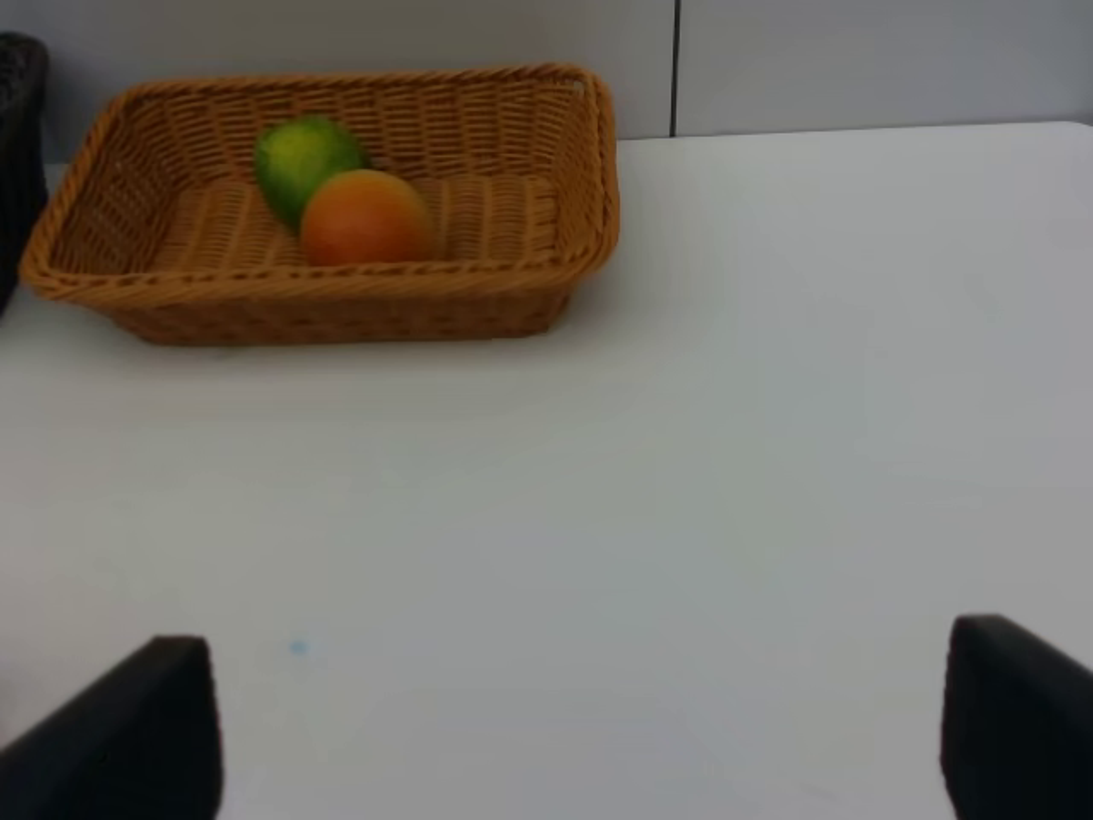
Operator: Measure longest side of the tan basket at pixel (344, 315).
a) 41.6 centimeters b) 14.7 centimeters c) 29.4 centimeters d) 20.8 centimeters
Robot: c) 29.4 centimeters
